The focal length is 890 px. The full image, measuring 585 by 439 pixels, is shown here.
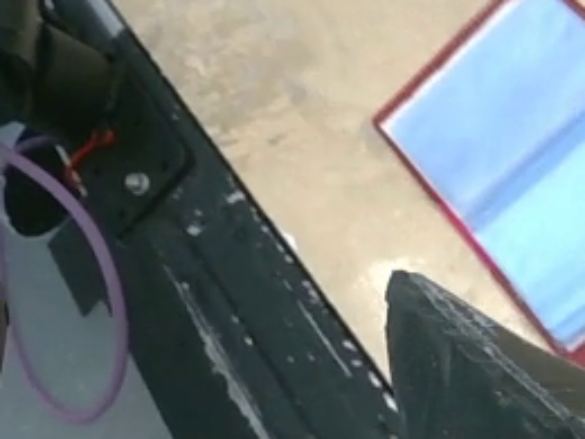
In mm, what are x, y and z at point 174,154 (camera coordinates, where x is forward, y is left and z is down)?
(509, 69, -38)

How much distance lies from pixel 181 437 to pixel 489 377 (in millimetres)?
379

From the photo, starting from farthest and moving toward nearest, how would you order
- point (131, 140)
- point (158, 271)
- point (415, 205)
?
point (131, 140)
point (158, 271)
point (415, 205)

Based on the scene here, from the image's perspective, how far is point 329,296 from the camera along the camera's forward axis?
436 millimetres

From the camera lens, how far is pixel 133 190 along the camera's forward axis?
0.519 metres

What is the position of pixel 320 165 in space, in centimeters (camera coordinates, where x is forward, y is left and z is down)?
(46.0, -1.4, -2.8)

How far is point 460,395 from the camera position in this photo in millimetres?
111

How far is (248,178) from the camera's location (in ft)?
1.594

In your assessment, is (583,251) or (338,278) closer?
(583,251)

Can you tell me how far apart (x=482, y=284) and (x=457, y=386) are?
0.947 feet

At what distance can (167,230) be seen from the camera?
50.5cm

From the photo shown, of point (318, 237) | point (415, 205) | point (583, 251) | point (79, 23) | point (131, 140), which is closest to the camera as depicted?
point (583, 251)

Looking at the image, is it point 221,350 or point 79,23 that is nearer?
point 221,350

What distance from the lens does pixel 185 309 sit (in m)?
0.478

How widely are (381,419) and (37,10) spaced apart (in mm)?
282

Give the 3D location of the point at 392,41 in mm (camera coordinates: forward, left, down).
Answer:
(451, -50, -90)

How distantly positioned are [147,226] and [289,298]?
4.40 inches

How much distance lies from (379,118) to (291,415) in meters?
0.150

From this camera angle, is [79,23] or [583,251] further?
[79,23]

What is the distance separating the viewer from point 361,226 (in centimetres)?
43.6

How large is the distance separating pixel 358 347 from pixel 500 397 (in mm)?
326

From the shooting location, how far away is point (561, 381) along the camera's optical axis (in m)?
0.099

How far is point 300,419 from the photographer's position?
16.73 inches
